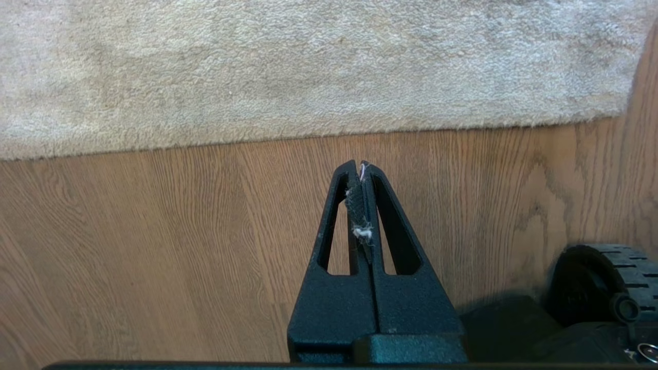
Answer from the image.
distant one of the spot at pixel (76, 159), the spot at pixel (268, 31) = the spot at pixel (76, 159)
distance the spot at pixel (120, 218) to the spot at pixel (79, 331) = 29 cm
camera-to-spot at pixel (79, 331) distance = 63 cm
greater camera distance (the spot at pixel (163, 122), the spot at pixel (109, 221)) = the spot at pixel (109, 221)
